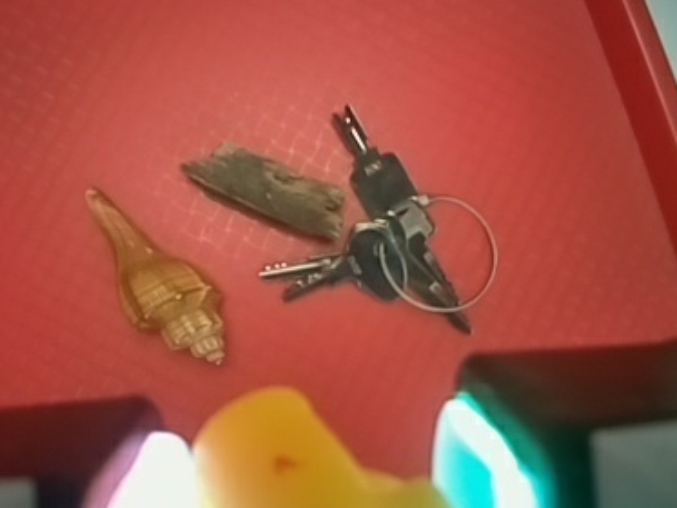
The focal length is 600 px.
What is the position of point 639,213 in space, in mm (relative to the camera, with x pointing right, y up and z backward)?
(128, 17, -255)

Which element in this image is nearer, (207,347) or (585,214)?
(207,347)

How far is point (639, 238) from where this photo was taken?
25.5cm

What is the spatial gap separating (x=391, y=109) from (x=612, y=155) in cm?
9.7

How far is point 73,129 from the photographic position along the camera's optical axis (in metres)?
0.235

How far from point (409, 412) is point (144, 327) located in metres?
0.110

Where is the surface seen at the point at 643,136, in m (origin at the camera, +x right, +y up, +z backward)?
(0.130, 0.050, -0.254)

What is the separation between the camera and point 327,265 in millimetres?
239

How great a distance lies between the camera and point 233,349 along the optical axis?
0.239 m

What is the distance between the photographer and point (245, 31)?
0.795ft

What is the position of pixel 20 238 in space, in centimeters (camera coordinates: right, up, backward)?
(-12.7, 0.6, -23.2)

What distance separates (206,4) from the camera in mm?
241

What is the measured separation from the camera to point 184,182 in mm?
238

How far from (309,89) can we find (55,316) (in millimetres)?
137

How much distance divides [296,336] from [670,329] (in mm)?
159

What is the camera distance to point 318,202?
0.755 ft

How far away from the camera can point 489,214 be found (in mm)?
250

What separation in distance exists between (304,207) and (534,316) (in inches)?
4.18

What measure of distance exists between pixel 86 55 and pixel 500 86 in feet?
0.566

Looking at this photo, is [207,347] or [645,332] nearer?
[207,347]
